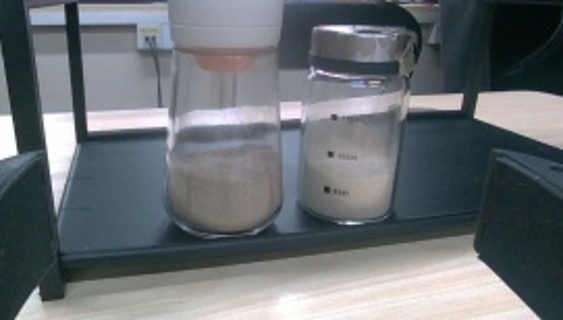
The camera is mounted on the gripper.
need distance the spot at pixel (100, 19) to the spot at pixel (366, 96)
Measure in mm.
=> Approximately 1590 millimeters
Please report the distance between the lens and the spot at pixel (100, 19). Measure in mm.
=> Approximately 1612 millimeters
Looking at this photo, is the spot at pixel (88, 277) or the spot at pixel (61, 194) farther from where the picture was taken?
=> The spot at pixel (61, 194)
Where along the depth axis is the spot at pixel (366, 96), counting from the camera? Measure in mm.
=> Approximately 289 millimeters
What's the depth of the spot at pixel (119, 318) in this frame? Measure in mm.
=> Approximately 224 millimeters
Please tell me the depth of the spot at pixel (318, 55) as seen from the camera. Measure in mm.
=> Approximately 298 millimeters
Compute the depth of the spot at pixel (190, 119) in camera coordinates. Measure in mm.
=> Approximately 253 millimeters
